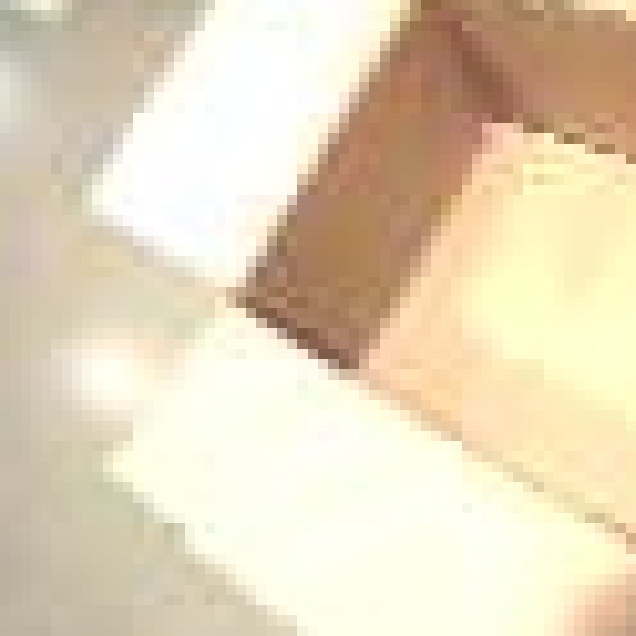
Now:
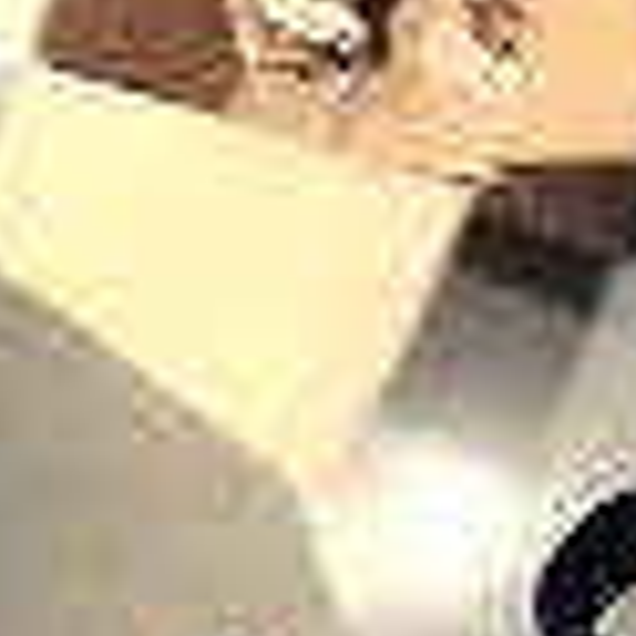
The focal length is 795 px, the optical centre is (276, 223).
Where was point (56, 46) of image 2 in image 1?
[261, 285]
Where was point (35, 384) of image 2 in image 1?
out of view
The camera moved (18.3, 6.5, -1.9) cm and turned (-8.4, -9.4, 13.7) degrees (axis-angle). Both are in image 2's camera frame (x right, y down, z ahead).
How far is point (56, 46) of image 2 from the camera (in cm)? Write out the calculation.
Same point in image 1: (261, 285)
Lens distortion: too large to triangulate
Depth by eye ≈ 43.1 cm
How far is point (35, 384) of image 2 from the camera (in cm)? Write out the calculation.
Same point in image 1: out of view, so can't triangulate
Depth by eye ≈ 201.2 cm
